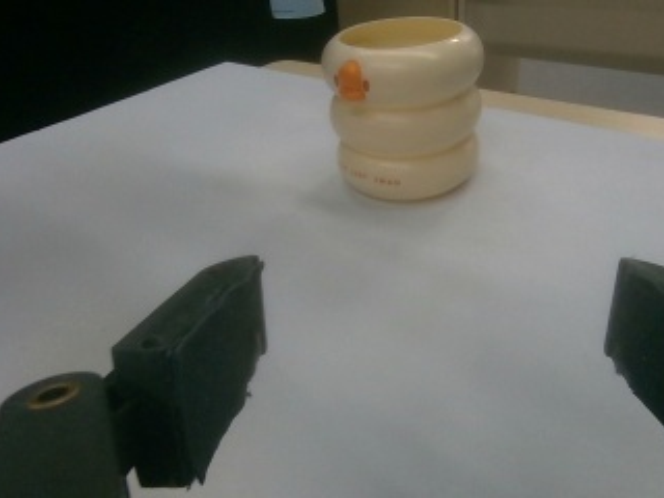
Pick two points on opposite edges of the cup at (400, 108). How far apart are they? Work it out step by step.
Actual span ≈ 9.8 cm
Edge pixels: (330, 108), (480, 108)
Apparent span = 480 - 330 = 150 px
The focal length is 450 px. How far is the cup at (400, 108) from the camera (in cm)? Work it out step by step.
Depth = focal length · actual span / apparent span = 450 · 9.8 / 150 = 29.4 cm
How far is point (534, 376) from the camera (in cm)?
19.9
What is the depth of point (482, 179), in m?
0.331
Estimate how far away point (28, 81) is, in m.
0.651
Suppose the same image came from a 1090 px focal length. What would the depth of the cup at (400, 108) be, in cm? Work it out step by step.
Depth = focal length · actual span / apparent span = 1090 · 9.8 / 150 = 71.2 cm
